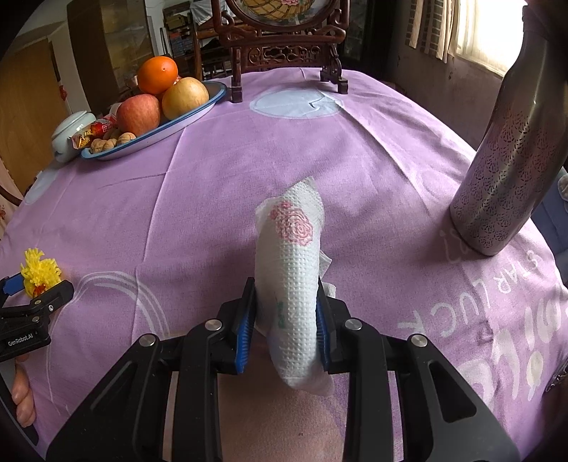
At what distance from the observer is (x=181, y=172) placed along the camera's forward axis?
207 millimetres

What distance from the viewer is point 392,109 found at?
29.6cm

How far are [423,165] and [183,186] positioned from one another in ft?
0.825

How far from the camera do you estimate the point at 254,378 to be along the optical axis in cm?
9.5

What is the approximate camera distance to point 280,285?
0.084m

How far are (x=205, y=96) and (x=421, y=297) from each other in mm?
372

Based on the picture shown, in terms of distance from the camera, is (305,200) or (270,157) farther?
(270,157)

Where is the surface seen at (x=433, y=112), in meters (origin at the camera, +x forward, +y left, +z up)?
(0.910, -0.865, 0.679)

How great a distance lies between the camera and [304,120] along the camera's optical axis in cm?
26.6

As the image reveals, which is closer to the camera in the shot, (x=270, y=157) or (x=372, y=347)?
(x=372, y=347)

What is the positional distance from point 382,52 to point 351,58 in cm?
31.2

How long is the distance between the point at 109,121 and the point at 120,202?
0.275 meters

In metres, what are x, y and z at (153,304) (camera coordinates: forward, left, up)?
(0.121, 0.086, -0.048)

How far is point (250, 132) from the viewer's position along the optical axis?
0.251 meters

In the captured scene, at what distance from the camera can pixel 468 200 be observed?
0.129m

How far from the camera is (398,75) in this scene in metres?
1.063

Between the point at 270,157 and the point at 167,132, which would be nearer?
the point at 270,157

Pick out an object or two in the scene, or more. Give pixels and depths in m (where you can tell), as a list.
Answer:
- patterned metal flask (508,171)
- purple bench cloth (219,199): 0.177 m
